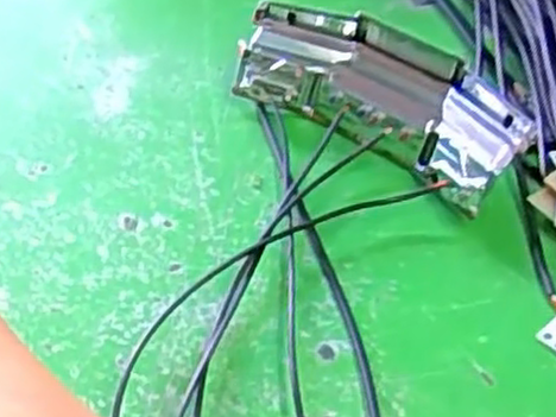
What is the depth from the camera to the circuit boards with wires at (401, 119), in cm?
29.9
